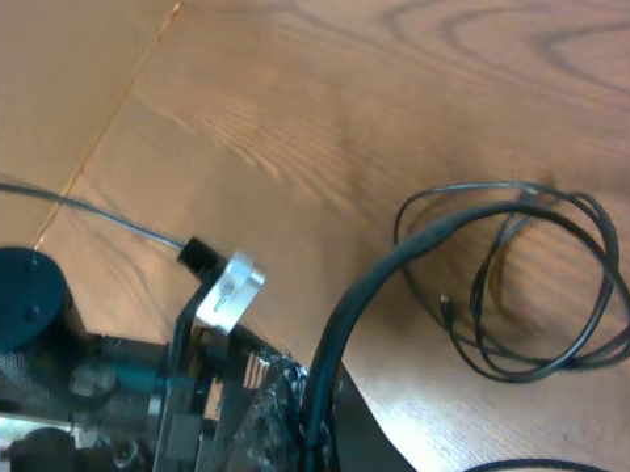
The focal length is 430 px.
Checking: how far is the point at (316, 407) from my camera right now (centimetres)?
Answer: 7.3
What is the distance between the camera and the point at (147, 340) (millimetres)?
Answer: 610
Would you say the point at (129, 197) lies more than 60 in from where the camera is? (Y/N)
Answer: N
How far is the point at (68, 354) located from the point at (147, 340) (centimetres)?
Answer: 42.3
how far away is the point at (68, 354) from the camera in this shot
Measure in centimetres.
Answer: 21.3
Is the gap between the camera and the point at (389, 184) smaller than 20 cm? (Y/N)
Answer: N
